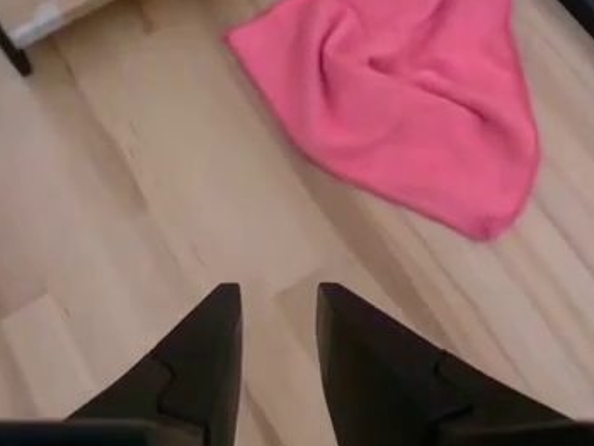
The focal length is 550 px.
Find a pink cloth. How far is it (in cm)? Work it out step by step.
Location: (380, 55)
Opposite edges: (274, 7), (535, 128)
Size in the image = √((535 − 274)² + (128 − 7)²) = 288 px
Real size ≈ 22.9 cm
Depth = focal length × real size / size in the image = 550 × 22.9 / 288 = 43.7 cm
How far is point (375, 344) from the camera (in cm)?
7.7
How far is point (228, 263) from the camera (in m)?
0.41
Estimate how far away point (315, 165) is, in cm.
42.9
